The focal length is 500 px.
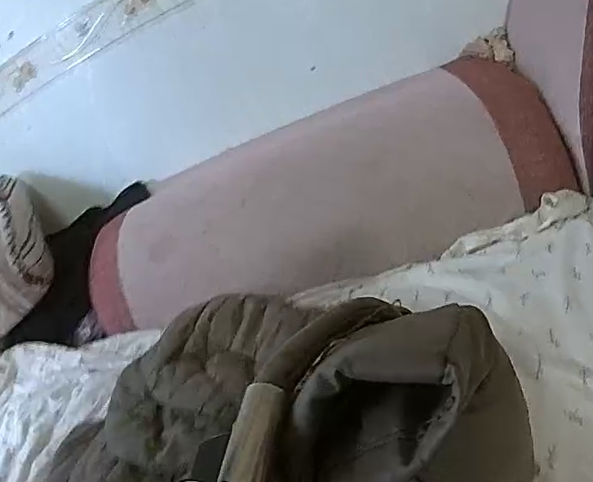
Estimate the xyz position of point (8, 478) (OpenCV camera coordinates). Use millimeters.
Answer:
(-433, 351, 601)

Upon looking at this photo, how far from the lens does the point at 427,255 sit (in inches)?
27.88

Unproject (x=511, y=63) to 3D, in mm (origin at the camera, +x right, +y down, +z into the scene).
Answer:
(384, -321, 800)

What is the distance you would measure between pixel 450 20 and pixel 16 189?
0.931m

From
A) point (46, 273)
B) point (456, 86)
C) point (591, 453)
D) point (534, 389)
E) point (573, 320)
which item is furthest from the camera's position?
point (46, 273)

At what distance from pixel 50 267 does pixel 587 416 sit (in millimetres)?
886

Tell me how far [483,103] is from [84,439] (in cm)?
71.9

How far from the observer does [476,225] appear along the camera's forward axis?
69.0 centimetres

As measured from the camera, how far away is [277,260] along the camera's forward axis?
73.5 cm

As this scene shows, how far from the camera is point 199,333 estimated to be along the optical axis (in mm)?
555

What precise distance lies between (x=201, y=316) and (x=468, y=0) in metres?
0.759

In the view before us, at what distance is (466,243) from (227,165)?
437mm

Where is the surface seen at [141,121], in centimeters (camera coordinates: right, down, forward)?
(-31.6, -24.6, 97.6)

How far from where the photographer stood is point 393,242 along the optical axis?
0.710 metres

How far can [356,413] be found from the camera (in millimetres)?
84

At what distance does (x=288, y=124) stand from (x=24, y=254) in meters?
0.560

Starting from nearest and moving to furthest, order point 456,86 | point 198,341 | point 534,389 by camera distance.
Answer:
point 534,389 < point 198,341 < point 456,86

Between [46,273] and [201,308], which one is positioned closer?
[201,308]

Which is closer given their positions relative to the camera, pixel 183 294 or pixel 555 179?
pixel 555 179

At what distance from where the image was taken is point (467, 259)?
0.660 m

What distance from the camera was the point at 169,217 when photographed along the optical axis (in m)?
0.810

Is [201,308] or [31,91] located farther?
[31,91]

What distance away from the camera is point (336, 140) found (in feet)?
2.508
